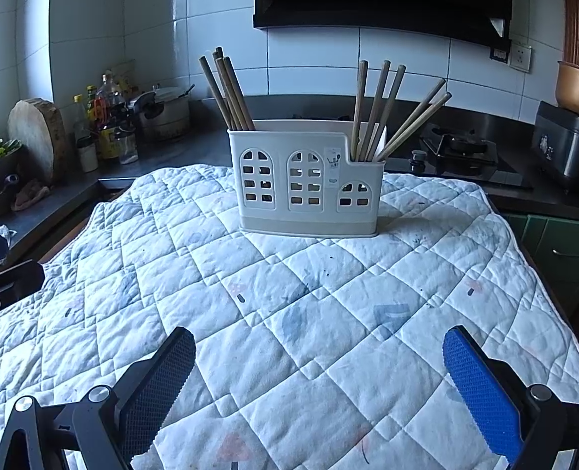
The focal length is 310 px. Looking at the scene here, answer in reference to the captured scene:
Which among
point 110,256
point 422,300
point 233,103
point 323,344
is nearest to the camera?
point 323,344

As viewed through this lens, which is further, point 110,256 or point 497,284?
point 110,256

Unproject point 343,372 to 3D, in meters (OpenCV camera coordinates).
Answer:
(0.043, 0.114, 0.234)

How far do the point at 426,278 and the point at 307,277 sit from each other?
0.449ft

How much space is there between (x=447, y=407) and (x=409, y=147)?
31.26 inches

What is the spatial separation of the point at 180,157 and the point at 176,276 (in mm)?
587

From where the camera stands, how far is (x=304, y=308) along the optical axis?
300mm

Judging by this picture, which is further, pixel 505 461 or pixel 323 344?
pixel 323 344

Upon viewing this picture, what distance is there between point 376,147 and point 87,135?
0.928 meters

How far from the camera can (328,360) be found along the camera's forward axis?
246 mm

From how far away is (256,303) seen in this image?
308 millimetres

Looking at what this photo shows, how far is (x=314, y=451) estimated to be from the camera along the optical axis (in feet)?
0.579

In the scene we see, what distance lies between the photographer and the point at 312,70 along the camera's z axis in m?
0.994

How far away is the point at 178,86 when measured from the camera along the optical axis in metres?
1.098

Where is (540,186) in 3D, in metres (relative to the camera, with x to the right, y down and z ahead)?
(0.678, -0.139, 0.627)

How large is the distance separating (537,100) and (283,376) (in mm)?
1309

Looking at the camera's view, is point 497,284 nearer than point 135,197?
Yes

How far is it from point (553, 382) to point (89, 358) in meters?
0.446

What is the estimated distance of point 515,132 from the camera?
0.902 metres

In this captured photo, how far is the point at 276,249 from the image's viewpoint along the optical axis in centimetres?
38.9

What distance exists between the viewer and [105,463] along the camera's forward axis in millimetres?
43

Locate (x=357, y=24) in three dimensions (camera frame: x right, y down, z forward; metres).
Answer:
(0.205, -0.692, 0.817)

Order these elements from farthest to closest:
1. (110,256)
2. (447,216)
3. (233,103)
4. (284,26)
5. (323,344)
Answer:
(284,26)
(447,216)
(110,256)
(233,103)
(323,344)
